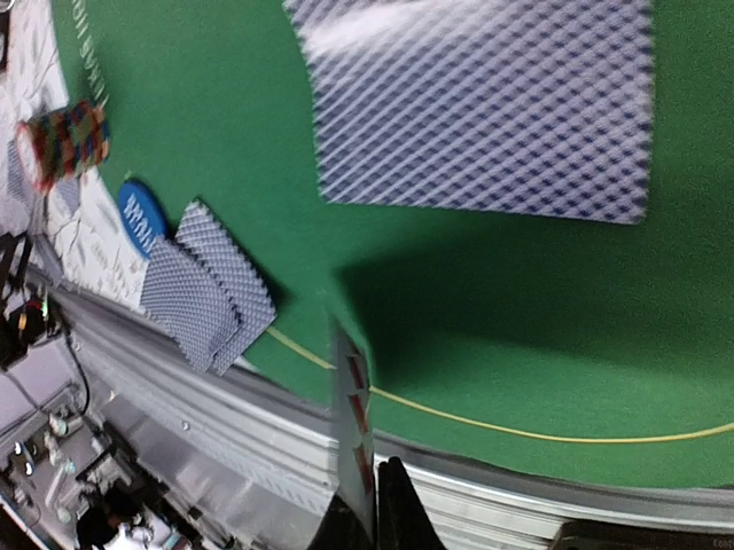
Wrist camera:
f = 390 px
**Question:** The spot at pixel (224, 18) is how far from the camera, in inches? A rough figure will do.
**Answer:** About 4 inches from the camera.

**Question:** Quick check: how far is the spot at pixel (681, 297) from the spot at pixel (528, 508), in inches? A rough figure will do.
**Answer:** It comes to 5 inches.

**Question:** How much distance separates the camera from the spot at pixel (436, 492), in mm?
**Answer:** Estimated at 178 millimetres.

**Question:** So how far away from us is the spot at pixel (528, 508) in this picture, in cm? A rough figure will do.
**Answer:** Depth: 15 centimetres.

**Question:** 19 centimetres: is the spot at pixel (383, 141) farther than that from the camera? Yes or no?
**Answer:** No

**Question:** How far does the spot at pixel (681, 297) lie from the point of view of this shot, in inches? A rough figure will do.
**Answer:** Approximately 3 inches.

